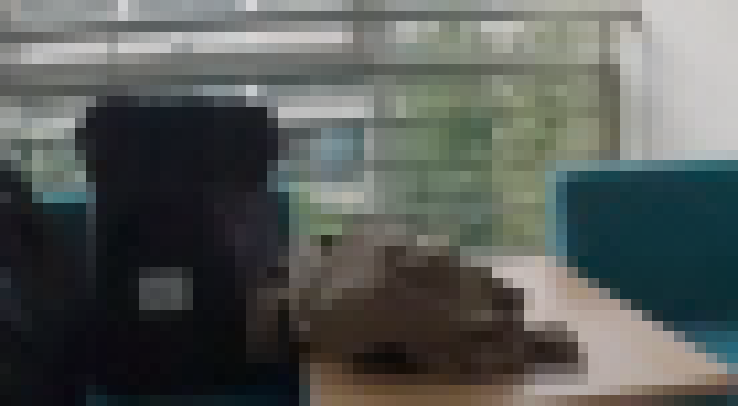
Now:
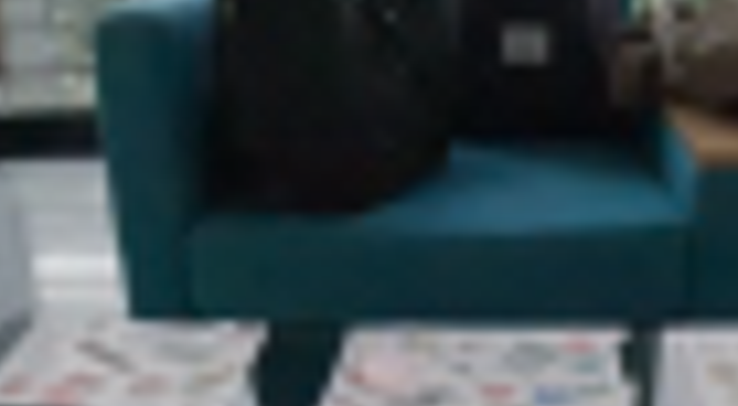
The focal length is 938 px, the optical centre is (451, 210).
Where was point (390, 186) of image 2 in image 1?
out of view
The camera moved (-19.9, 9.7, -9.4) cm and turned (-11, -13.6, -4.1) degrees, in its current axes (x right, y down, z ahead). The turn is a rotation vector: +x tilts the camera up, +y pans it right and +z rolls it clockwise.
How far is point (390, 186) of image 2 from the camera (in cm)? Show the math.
Same point in image 1: out of view, so can't triangulate
Depth ~ 115.6 cm
